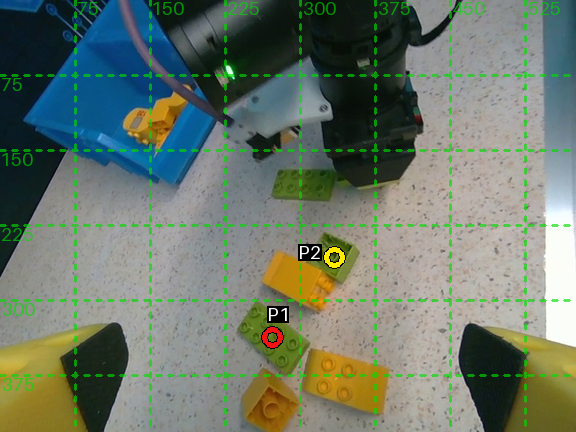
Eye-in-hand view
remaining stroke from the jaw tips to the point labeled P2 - 19 cm.
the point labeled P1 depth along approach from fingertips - 15 cm.
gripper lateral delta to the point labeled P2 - 4 cm right.
